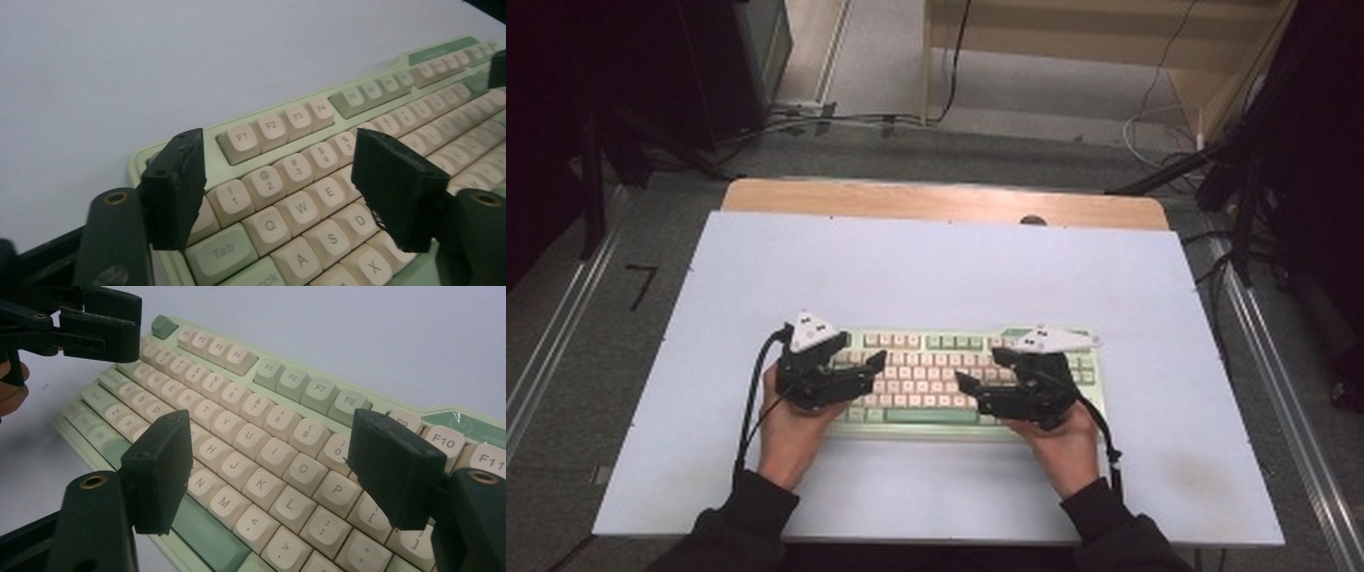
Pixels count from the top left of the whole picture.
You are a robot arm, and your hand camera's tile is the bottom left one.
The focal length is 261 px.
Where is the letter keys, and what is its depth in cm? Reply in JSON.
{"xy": [263, 482], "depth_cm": 13.5}
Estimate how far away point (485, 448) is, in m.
0.11
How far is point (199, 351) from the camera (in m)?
0.20
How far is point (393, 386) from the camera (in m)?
0.19
